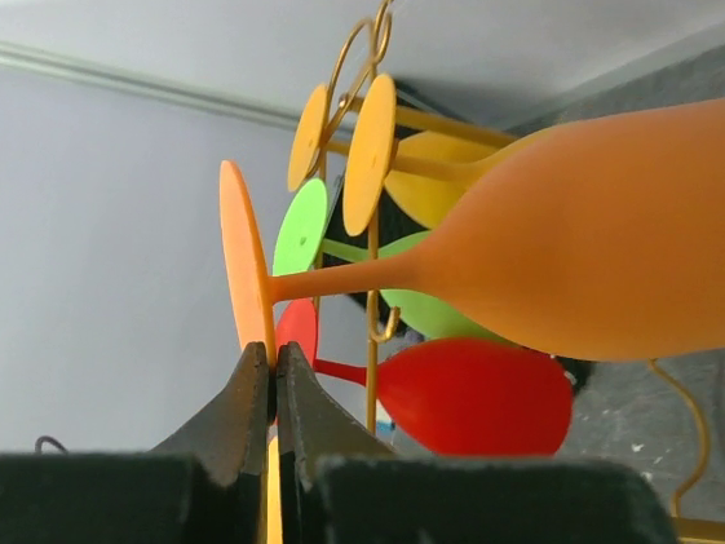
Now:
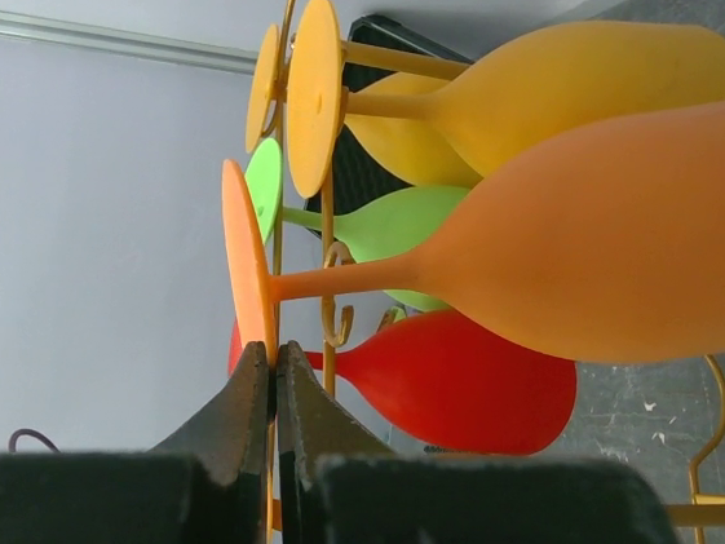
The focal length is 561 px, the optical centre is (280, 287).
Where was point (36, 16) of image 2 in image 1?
[83, 60]
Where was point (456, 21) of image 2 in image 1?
[469, 92]
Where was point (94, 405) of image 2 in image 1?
[100, 428]
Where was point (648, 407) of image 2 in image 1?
[635, 448]
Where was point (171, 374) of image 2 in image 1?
[177, 403]
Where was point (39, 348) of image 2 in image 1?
[52, 368]
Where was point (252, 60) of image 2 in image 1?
[278, 112]
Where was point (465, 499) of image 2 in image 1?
on the gripper
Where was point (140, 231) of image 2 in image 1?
[159, 264]
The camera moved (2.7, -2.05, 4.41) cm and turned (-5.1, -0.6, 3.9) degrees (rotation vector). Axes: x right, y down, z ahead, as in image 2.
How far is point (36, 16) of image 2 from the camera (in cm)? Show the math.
Match in image 1: (83, 60)
Lens distortion: small
Without the rotation = (83, 60) rotated by (5.1, 0.6, -3.9) degrees = (65, 15)
Shift in x = 65 − 36 = 29 px
Pixels from centre = 65 − 280 = -215 px
Depth = (focal length × move right − pixels from centre × move ahead) / shift = (561 × 2.7 − (-215) × 4.41) / 29 = (1514.7 − (-948.15)) / 29 = 2462.85 / 29 = 84.9 cm
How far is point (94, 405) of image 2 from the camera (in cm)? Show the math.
Match in image 1: (100, 428)
Lens distortion: small
Without the rotation = (100, 428) rotated by (5.1, 0.6, -3.9) degrees = (118, 387)
Shift in x = 118 − 94 = 24 px
Pixels from centre = 118 − 280 = -162 px
Depth = (focal length × move right − pixels from centre × move ahead) / shift = (561 × 2.7 − (-162) × 4.41) / 24 = (1514.7 − (-714.42)) / 24 = 2229.12 / 24 = 92.9 cm
